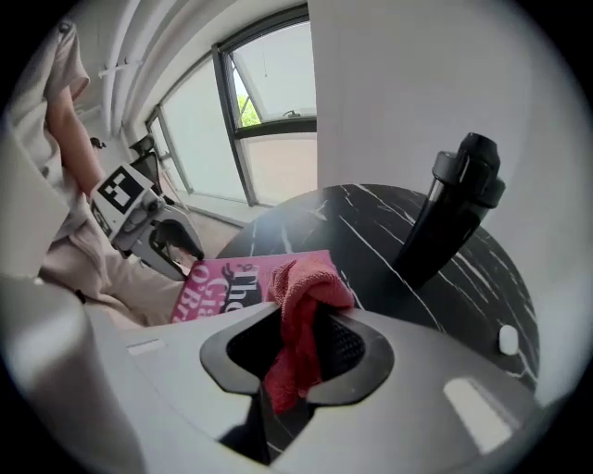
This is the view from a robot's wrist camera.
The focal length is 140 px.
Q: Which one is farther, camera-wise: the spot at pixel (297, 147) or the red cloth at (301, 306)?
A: the spot at pixel (297, 147)
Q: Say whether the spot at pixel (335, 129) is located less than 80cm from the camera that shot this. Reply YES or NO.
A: YES
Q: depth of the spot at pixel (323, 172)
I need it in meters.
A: 0.730m
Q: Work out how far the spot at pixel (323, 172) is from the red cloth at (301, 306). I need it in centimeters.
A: 76.5cm
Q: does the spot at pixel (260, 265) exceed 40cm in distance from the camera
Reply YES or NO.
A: NO
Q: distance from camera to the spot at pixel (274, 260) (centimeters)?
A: 21.6cm
